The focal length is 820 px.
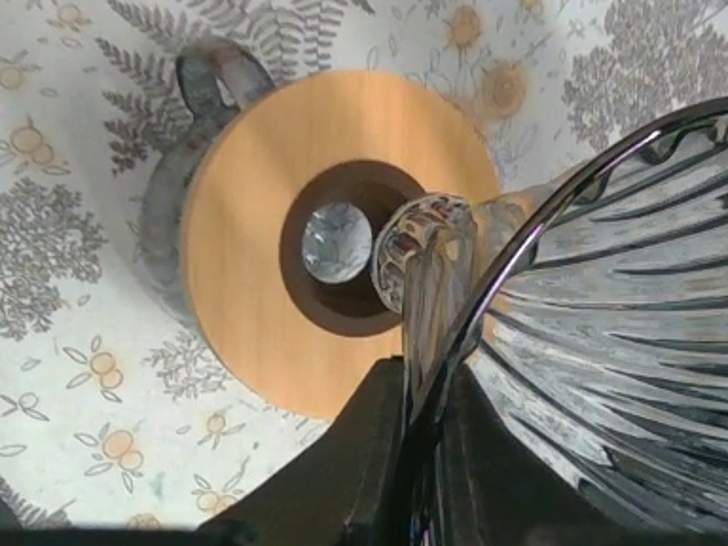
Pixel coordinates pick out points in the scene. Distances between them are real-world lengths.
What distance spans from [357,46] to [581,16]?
139 millimetres

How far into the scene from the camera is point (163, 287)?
36.1cm

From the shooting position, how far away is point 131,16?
339 millimetres

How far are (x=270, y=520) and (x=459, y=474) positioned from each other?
23 millimetres

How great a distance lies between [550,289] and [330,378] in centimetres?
13.0

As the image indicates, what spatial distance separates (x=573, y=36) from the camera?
0.441 m

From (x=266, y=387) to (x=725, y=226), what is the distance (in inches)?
6.42

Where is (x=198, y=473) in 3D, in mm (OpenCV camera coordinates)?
(-75, 91, 381)

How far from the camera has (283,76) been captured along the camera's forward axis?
1.219 feet

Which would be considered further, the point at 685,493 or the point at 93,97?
the point at 93,97

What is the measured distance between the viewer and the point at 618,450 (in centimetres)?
17.8

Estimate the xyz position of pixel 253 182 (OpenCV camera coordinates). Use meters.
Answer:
(-0.034, -0.028, 0.261)

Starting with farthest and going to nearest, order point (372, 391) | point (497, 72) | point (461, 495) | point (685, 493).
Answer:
point (497, 72)
point (685, 493)
point (372, 391)
point (461, 495)

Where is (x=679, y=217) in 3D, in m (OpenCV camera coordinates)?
(0.062, -0.011, 0.155)

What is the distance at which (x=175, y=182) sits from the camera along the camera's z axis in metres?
0.354

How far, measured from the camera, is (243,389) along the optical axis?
38.4cm

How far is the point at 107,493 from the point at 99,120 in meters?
0.159

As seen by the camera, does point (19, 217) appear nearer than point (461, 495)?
No

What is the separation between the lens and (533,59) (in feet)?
1.414

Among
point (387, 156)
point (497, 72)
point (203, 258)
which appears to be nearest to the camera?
point (203, 258)

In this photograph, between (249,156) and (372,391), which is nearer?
(372,391)

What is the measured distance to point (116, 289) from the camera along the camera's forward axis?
0.352 metres

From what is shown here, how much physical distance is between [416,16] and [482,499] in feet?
1.143
